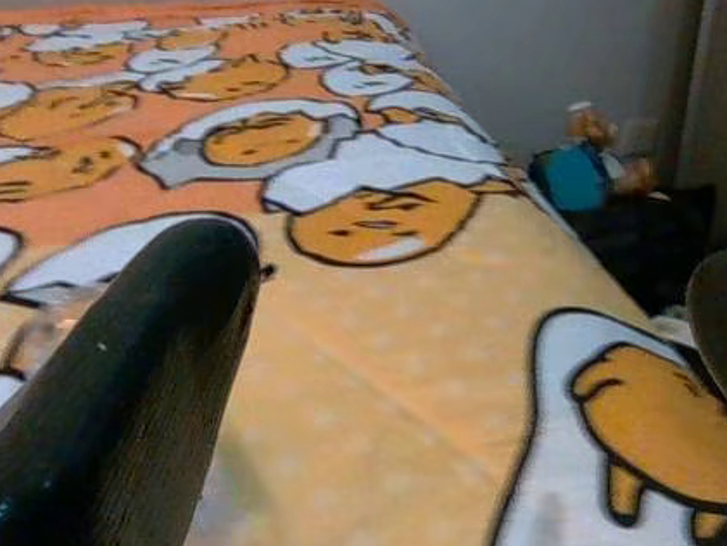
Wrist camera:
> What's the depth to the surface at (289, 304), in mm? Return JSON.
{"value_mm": 391}
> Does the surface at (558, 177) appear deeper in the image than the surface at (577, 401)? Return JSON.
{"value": true}
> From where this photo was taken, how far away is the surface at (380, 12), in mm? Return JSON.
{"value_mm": 1130}
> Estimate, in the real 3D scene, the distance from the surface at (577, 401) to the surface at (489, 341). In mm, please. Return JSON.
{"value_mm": 56}
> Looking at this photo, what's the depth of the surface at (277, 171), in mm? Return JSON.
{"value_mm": 547}
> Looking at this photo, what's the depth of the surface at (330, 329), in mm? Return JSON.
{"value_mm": 370}
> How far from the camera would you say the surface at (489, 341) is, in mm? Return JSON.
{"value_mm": 352}
